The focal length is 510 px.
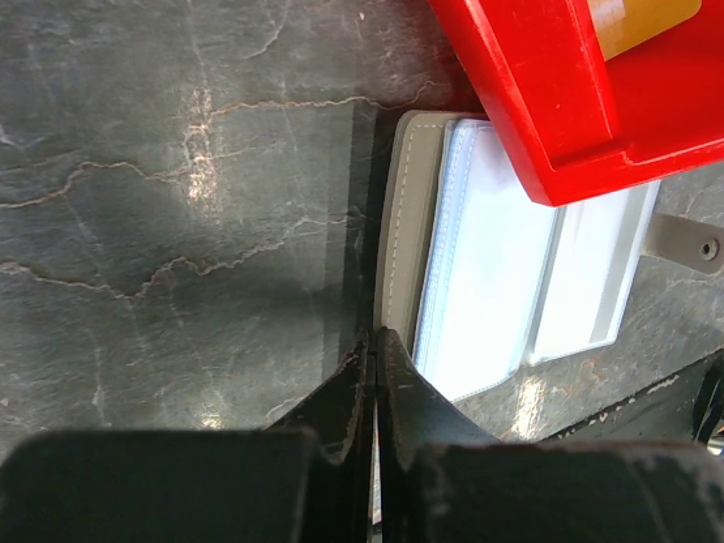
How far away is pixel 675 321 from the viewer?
1.022 feet

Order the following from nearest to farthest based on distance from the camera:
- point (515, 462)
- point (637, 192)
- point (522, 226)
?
point (515, 462) < point (522, 226) < point (637, 192)

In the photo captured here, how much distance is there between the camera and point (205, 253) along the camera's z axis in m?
0.13

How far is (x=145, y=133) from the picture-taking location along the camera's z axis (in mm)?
110

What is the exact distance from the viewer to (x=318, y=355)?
15.7 cm

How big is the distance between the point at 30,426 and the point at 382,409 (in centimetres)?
8.3

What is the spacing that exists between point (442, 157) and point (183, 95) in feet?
0.23

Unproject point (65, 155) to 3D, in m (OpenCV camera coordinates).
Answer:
(-0.058, -0.023, 0.103)

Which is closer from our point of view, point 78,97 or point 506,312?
point 78,97

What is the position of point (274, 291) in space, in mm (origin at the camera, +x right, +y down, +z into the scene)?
(-24, 6, 141)

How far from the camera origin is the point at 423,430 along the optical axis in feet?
0.26

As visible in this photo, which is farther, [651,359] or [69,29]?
[651,359]

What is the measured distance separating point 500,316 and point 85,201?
0.460 ft

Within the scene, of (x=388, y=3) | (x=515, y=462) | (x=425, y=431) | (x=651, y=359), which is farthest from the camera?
(x=651, y=359)

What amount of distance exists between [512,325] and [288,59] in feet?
0.42

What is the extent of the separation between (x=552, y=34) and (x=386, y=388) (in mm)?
83

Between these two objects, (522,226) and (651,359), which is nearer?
(522,226)

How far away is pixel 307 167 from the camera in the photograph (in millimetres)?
133

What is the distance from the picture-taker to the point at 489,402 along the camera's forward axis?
0.725ft

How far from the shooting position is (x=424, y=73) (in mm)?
143

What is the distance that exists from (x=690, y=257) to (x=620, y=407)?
0.12m

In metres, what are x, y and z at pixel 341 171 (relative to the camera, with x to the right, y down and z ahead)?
(-0.006, -0.027, 0.139)

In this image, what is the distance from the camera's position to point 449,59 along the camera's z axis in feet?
0.48
